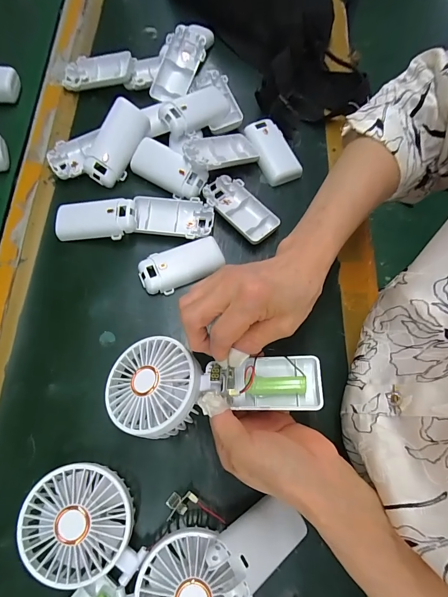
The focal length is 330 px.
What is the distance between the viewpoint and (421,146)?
312 mm

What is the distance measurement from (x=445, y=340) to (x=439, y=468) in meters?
0.087

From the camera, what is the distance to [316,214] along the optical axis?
29.2 cm

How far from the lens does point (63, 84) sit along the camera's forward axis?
0.490m

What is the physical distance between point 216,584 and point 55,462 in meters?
0.172

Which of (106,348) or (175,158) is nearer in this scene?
(106,348)

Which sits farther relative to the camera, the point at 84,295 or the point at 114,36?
the point at 114,36

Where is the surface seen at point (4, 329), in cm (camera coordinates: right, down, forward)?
(-23.4, 3.5, 33.0)

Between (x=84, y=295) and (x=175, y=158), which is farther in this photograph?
(x=175, y=158)

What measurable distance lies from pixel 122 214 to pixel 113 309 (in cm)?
11.4

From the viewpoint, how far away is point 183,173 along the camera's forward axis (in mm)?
409

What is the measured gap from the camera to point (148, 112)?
450mm

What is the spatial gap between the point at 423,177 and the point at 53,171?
410 mm

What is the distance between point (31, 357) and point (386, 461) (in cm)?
33.0

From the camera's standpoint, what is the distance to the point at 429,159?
12.58 inches

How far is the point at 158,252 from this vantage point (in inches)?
15.16

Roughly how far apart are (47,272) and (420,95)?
14.95 inches

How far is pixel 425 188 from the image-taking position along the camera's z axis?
0.353 metres

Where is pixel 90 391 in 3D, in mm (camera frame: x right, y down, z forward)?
(-136, 96, 313)

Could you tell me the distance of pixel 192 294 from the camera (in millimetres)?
261

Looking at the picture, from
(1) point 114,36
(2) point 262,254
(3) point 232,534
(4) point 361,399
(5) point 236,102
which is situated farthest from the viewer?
(1) point 114,36

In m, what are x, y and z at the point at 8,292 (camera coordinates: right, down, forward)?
(-0.237, -0.003, 0.348)

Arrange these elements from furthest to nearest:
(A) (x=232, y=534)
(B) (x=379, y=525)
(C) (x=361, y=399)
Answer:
(C) (x=361, y=399) → (A) (x=232, y=534) → (B) (x=379, y=525)
